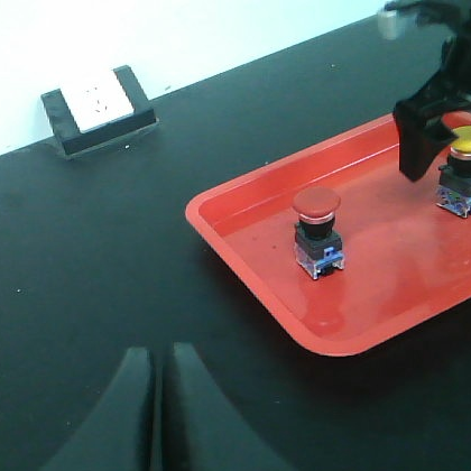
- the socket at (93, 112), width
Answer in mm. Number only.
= 145
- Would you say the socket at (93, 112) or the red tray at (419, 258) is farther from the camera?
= socket
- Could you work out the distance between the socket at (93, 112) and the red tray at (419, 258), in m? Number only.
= 0.503
